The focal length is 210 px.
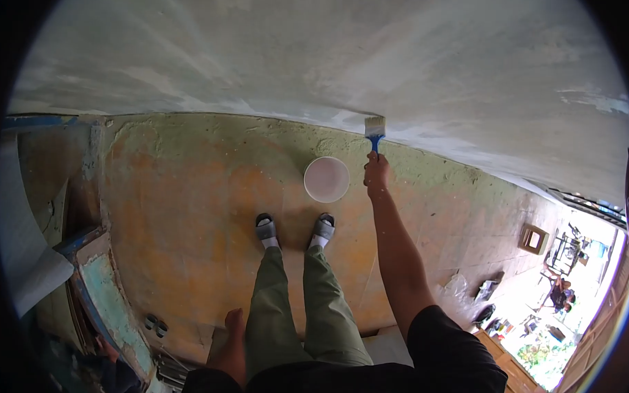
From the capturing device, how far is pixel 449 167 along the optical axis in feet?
3.959

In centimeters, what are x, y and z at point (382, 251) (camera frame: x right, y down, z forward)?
(14.2, 11.5, 41.3)

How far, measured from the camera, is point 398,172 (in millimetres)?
1174

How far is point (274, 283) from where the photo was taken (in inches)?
31.66

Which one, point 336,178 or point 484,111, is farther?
point 336,178

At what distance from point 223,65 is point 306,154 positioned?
2.546 ft

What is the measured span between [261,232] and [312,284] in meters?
0.393

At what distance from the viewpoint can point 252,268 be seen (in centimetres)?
117.4

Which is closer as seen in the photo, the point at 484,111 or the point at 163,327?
the point at 484,111

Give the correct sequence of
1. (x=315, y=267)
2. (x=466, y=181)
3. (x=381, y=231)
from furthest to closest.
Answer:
(x=466, y=181), (x=315, y=267), (x=381, y=231)

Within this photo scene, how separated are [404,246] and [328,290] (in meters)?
0.517

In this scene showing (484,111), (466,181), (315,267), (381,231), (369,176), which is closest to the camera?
(484,111)

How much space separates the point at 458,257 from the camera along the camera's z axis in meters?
1.414

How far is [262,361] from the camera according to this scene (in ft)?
1.469

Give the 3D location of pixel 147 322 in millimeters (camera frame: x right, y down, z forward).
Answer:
(-1363, 1023, 1067)

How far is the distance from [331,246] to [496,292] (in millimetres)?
2660

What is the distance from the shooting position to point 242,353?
1.392ft

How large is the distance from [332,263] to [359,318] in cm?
50.1

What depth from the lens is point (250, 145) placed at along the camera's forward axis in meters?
1.014

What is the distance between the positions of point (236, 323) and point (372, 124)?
2.379ft

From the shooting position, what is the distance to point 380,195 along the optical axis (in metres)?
0.455

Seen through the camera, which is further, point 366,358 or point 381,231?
point 366,358

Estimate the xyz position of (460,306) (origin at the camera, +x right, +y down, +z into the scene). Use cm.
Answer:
(163.0, 124.4, 171.5)
